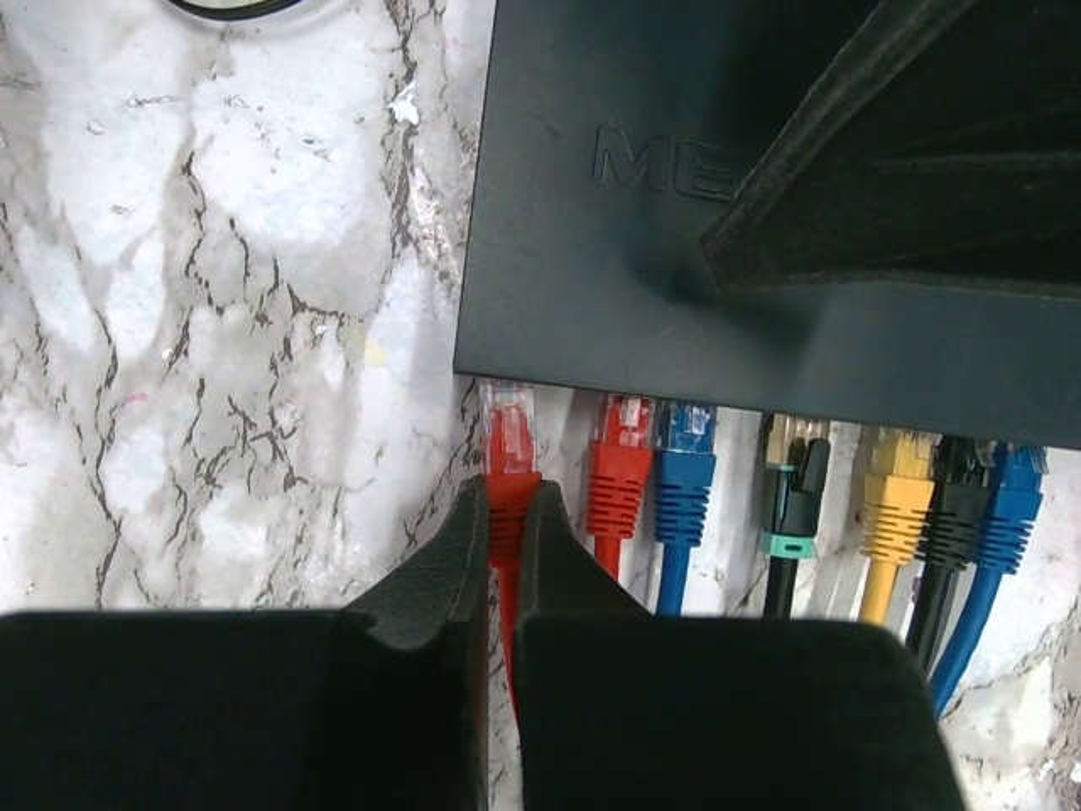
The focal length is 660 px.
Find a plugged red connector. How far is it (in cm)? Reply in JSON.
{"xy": [620, 455], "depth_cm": 15.1}
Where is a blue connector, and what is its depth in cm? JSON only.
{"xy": [684, 463], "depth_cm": 15.4}
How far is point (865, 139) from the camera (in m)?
0.091
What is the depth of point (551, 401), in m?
0.165
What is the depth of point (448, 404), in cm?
16.3
